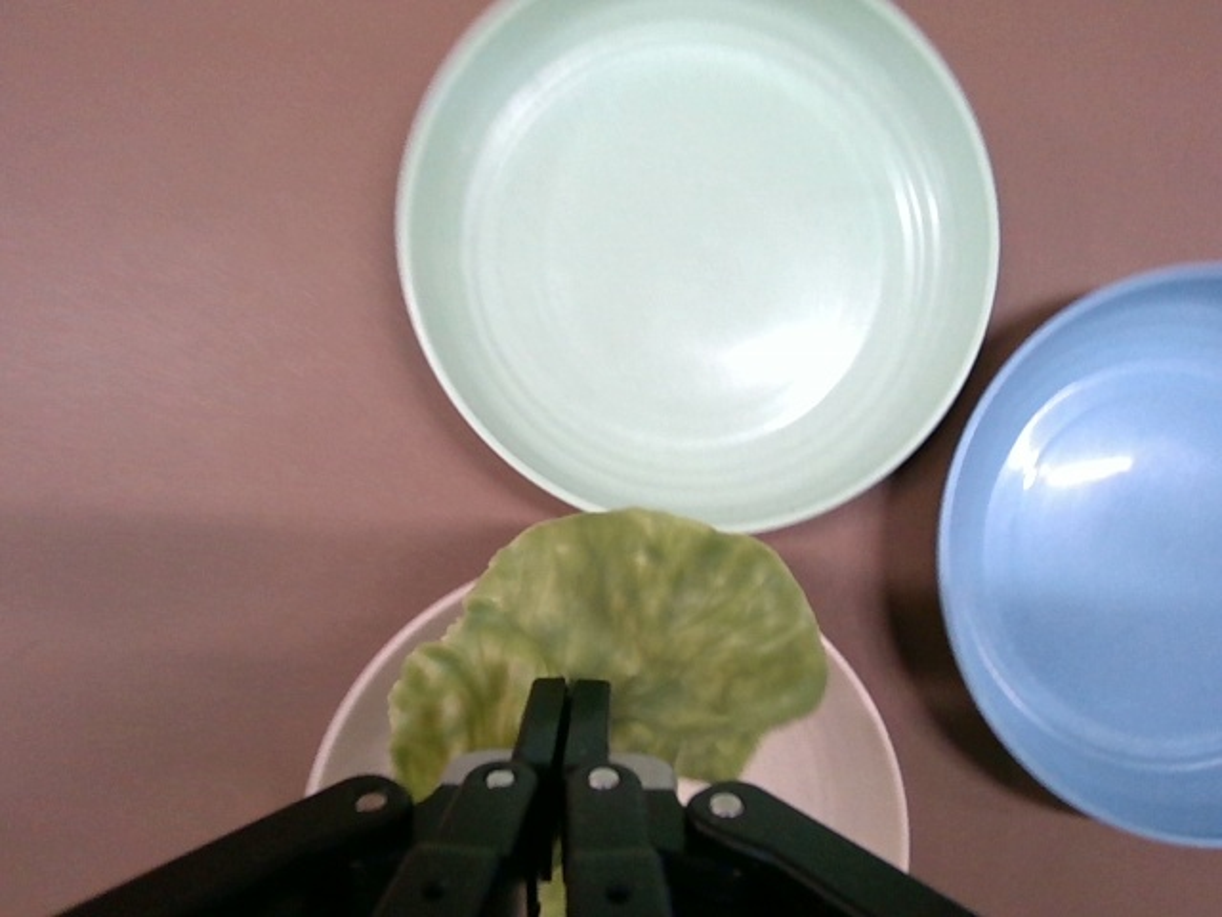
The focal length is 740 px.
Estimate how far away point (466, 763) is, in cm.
13.0
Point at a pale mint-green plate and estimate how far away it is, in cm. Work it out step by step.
Pixel: (697, 224)
Edge pixels: (400, 265), (995, 265)
Size in the image = 995 - 400 = 595 px
Physical size ≈ 19.3 cm
Distance = focal length * physical size / size in the image = 740 * 19.3 / 595 = 24.0 cm
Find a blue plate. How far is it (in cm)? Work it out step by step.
Pixel: (1079, 530)
Edge pixels: (1080, 300), (1080, 809)
Size in the image = 809 - 300 = 509 px
Physical size ≈ 16.8 cm
Distance = focal length * physical size / size in the image = 740 * 16.8 / 509 = 24.4 cm
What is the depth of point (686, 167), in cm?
26.0
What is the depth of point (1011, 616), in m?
0.26
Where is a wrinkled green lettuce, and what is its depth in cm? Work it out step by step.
Pixel: (684, 612)
Edge pixels: (405, 660), (817, 637)
Size in the image = sqrt((817 - 405)^2 + (660 - 637)^2) = 413 px
Physical size ≈ 10.0 cm
Distance = focal length * physical size / size in the image = 740 * 10.0 / 413 = 17.9 cm
